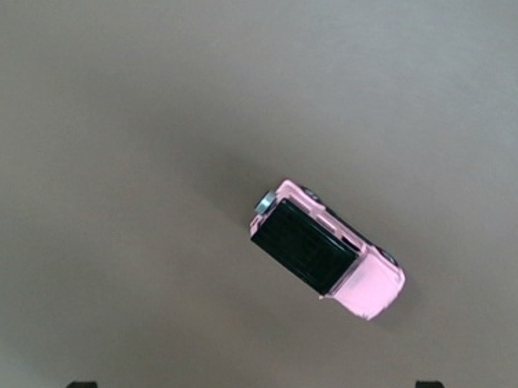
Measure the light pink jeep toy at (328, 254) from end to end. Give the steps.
Real size ≈ 12.7 cm
Endpoints: (261, 199), (388, 303)
Apparent size = √((388 − 261)² + (303 − 199)²) = 164 px
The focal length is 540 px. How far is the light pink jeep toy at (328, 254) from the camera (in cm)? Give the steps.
Distance from the camera = focal length × real size / apparent size = 540 × 12.7 / 164 = 41.8 cm
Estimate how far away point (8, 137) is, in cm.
44.3
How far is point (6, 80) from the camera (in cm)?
43.4
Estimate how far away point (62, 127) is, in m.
0.437
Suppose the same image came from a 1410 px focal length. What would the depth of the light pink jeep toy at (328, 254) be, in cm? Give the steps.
Distance from the camera = focal length × real size / apparent size = 1410 × 12.7 / 164 = 109.2 cm
